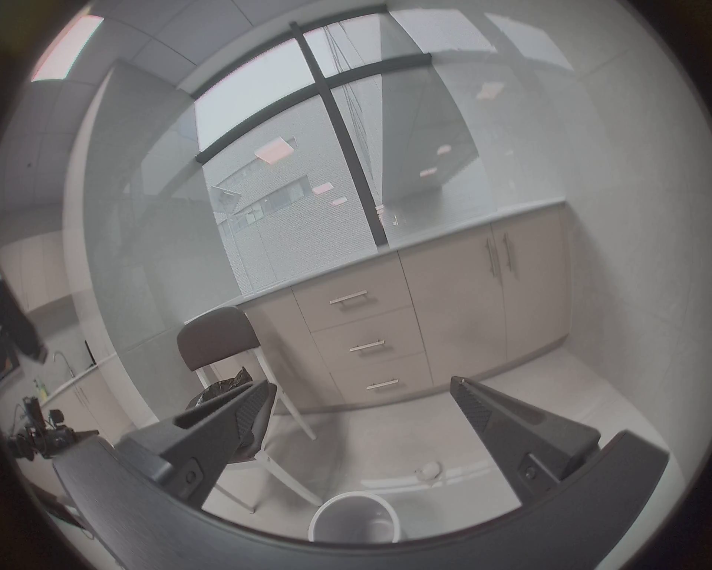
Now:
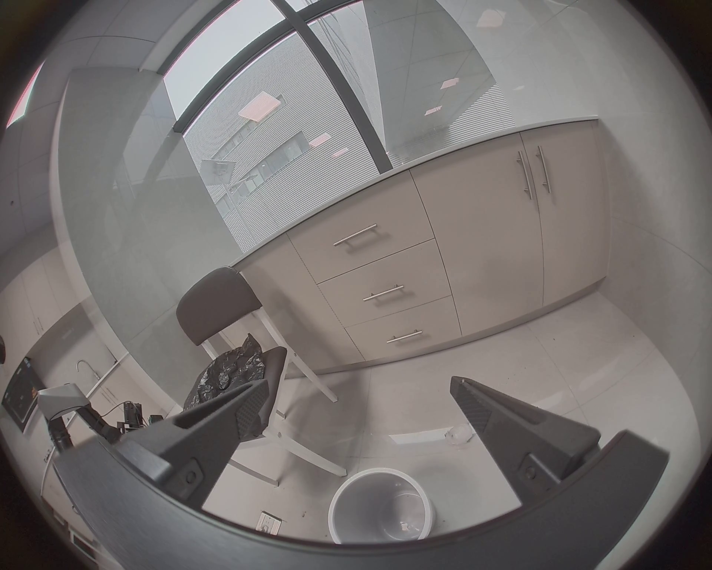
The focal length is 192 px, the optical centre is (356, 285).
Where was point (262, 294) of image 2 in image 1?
[260, 335]
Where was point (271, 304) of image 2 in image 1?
[267, 344]
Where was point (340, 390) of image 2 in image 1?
[320, 429]
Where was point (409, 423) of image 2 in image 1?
[382, 461]
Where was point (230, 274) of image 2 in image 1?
[236, 313]
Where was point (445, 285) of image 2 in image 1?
[419, 343]
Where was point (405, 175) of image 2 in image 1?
[394, 255]
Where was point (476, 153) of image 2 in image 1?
[452, 240]
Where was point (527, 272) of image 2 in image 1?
[491, 334]
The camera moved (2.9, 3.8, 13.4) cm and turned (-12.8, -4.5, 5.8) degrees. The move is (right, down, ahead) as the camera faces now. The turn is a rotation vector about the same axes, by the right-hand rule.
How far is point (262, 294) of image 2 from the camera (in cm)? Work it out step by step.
Match in image 1: (260, 335)
Lens distortion: too large to triangulate
Estimated depth ≈ 78.9 cm
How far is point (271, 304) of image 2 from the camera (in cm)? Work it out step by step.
Match in image 1: (267, 344)
Lens distortion: too large to triangulate
Estimated depth ≈ 80.6 cm
